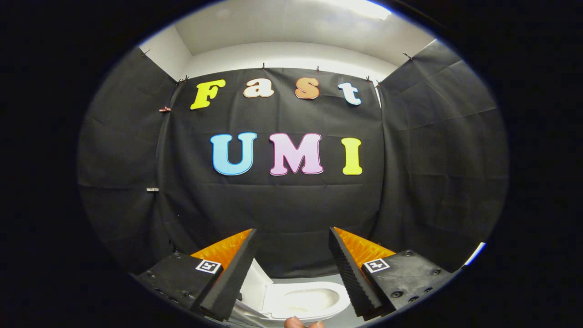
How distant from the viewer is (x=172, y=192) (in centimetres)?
87.3

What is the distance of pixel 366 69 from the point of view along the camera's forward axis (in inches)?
50.69

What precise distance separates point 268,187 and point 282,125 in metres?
0.527

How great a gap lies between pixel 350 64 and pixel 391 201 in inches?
70.64

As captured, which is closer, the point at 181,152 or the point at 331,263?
the point at 181,152

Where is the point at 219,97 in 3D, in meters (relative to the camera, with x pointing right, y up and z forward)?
(-0.663, 0.720, 1.027)

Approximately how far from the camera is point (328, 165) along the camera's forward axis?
1.071 meters

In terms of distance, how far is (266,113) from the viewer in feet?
3.508

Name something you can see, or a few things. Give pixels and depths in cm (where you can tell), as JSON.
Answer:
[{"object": "lid", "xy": [253, 284]}, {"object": "grey floor", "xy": [314, 280], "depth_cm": 102.4}, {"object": "white toilet", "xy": [303, 301]}]

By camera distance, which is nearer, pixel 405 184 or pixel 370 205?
pixel 405 184

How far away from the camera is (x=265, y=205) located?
97.1cm

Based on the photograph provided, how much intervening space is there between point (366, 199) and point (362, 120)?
777 mm

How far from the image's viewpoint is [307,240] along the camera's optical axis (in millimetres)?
1014

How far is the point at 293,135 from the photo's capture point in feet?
3.515

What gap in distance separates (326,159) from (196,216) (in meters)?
1.106

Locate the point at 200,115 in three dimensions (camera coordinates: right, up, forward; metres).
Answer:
(-0.805, 0.528, 0.990)

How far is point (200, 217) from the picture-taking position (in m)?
0.901
